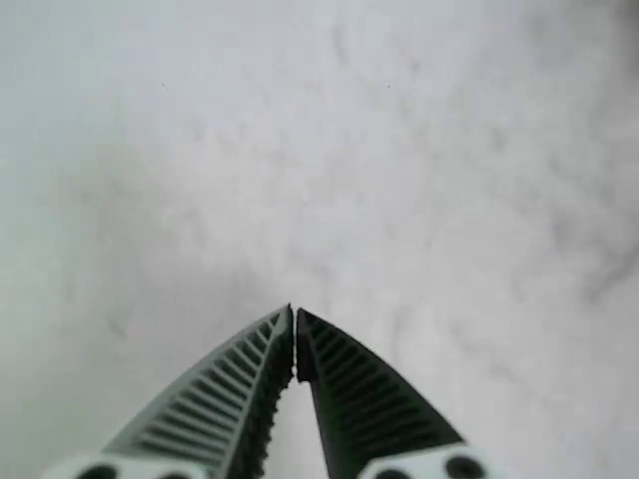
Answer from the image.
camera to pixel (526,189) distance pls about 14.1 cm
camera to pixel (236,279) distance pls about 15.5 cm
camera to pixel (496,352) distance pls about 14.0 cm
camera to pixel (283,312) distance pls about 12.6 cm
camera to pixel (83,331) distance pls about 16.4 cm
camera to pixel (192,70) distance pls about 16.3 cm
